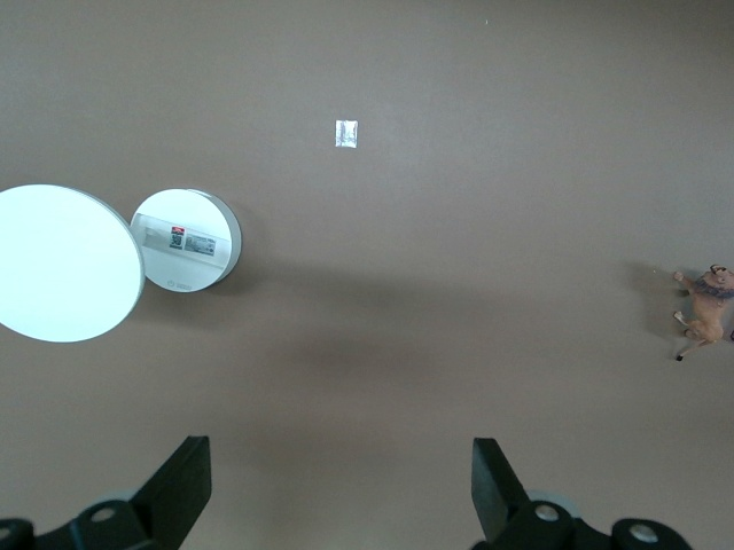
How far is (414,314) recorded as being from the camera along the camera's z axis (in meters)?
0.55

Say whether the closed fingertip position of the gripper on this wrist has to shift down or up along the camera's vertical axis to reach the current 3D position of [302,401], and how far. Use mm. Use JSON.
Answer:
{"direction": "down", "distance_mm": 93}

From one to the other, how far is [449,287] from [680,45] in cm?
36.7

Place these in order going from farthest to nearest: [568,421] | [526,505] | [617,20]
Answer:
[568,421] > [617,20] > [526,505]

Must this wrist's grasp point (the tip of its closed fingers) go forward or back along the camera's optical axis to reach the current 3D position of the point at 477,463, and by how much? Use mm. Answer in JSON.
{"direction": "back", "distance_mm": 22}

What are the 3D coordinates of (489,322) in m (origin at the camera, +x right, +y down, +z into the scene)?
(0.145, 0.052, 0.545)

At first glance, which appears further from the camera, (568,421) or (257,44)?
(568,421)

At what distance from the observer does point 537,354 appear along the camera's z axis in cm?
55.2

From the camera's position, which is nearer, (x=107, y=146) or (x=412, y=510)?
(x=107, y=146)

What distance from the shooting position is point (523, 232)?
1.723 ft

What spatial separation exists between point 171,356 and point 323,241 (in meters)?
0.24

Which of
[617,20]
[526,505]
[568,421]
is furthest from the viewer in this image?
[568,421]

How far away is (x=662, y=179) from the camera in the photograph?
0.51 m

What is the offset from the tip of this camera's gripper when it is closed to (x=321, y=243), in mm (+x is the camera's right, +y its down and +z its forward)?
(-48, -106, 367)

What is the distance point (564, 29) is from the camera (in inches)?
19.05

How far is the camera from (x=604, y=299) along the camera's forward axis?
538mm

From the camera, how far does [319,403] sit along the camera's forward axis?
56.7cm

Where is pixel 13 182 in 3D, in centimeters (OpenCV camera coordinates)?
(-42.4, -11.5, 52.3)

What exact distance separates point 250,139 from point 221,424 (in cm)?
36.0

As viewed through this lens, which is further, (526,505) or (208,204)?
(208,204)

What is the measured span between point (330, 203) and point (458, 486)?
0.40 m

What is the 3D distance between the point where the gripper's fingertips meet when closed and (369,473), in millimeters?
462

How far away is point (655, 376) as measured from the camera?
1.819 feet

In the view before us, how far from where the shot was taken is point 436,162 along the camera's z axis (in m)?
0.51

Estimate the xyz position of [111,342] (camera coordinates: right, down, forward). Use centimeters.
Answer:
(-32.7, 7.8, 55.7)

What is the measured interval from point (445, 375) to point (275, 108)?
0.38 meters

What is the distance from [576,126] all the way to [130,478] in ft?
2.35
